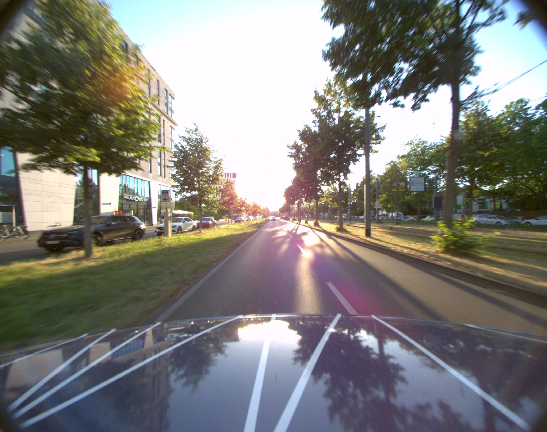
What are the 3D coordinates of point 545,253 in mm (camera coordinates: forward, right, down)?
(7076, 9979, 1300)

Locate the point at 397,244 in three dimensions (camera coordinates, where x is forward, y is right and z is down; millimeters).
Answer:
(9592, 6129, 1298)

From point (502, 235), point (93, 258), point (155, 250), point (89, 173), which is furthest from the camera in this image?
point (502, 235)

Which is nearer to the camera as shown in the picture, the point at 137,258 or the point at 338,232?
the point at 137,258

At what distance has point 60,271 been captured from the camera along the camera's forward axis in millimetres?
5343

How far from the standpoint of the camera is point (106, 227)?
939cm

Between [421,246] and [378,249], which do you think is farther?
[421,246]

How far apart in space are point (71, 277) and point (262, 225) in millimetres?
25516

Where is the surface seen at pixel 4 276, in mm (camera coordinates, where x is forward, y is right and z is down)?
(4863, -6842, 1462)

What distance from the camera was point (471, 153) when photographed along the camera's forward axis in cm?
1459

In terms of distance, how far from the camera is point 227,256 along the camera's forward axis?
7830 millimetres

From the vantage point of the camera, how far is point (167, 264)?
6047 millimetres

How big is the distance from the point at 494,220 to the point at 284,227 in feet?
94.1

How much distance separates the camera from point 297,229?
2214cm

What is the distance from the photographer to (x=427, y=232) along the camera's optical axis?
15.4m

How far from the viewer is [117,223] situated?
34.4ft

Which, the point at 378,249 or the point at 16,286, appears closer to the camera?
the point at 16,286

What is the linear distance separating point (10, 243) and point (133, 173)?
36.8 ft

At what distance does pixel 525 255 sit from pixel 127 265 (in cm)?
1381

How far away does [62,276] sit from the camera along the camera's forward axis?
504 cm

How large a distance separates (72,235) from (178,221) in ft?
35.1

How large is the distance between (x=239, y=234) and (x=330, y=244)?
8.19 meters

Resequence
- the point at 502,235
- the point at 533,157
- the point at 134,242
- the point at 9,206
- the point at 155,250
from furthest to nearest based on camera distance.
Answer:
the point at 533,157 → the point at 9,206 → the point at 502,235 → the point at 134,242 → the point at 155,250
